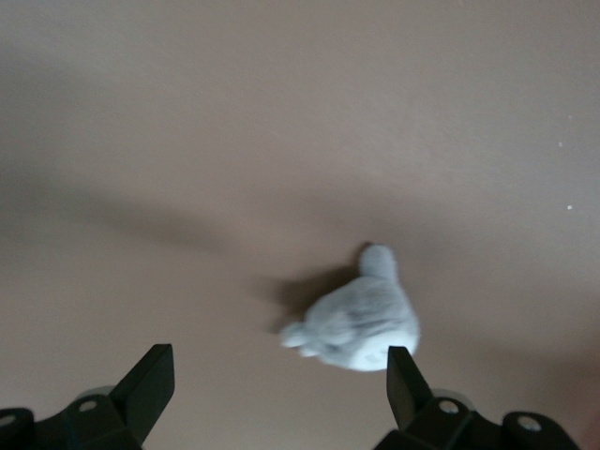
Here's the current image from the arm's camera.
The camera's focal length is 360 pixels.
**Question:** Depth reading at the spot at (532, 310)? Reply in plain English.
**Answer:** I'd estimate 15.0 inches.

**Question:** how far away is the spot at (119, 284) from the camera in this shot
Reply in plain English.
**Answer:** 11.5 inches from the camera.

**Question:** Judging from the image, how far is the spot at (97, 154) from the spot at (397, 242)? Reply in plain English.
**Answer:** It comes to 9.9 inches.

**Question:** Tell me the distance from the viewpoint to the spot at (168, 400). Reply in plain English.
**Answer:** About 5.7 inches.

**Question:** Is the spot at (397, 242) at a shallower depth than the spot at (194, 62)? True or false?
**Answer:** False

**Question:** Distance of the spot at (97, 154) from the lens? Reply in plain English.
**Answer:** Looks like 10.3 inches.

